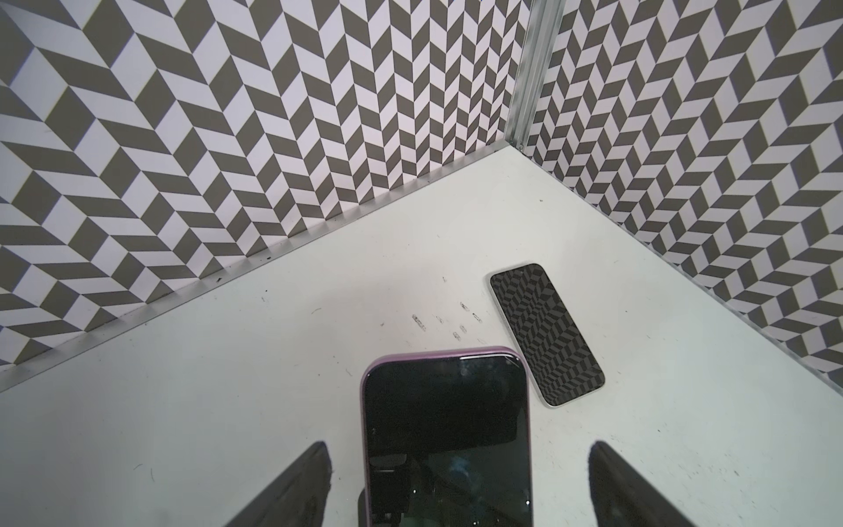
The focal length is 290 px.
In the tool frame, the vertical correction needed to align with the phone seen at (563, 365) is 11.8 cm down.
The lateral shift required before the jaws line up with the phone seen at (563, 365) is 11.9 cm to the right.
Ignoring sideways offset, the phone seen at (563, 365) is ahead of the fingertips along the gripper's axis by 16.9 cm.
